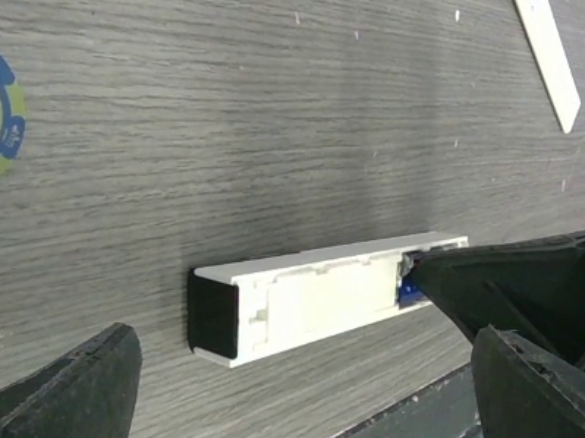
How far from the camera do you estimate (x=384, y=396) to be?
304 millimetres

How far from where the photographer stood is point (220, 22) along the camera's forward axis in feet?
0.69

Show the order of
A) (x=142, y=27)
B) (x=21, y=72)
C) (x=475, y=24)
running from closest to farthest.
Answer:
(x=21, y=72), (x=142, y=27), (x=475, y=24)

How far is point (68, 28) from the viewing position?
0.568 feet

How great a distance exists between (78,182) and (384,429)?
20.1 cm

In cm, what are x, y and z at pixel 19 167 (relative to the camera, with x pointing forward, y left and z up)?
(16.7, 7.0, 1.3)

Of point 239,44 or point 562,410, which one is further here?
point 239,44

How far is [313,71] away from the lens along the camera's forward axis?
243 mm

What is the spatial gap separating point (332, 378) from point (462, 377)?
12.3 centimetres

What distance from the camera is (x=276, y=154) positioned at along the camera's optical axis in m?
0.23

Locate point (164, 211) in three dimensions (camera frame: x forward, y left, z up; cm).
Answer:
(20.1, 3.9, 0.2)

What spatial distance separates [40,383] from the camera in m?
0.11

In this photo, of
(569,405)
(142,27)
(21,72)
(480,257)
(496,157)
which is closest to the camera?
(569,405)

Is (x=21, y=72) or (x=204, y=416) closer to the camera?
(x=21, y=72)

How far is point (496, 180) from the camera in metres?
0.36

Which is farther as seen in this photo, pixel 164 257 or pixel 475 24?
pixel 475 24

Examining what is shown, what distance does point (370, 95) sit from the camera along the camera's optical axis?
0.27 meters

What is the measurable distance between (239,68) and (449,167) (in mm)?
146

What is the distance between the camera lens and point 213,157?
212 mm

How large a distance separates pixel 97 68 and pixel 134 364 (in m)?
0.08

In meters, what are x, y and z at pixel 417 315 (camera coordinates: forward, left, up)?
(0.317, -0.064, -0.049)

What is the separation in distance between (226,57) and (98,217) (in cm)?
6.8
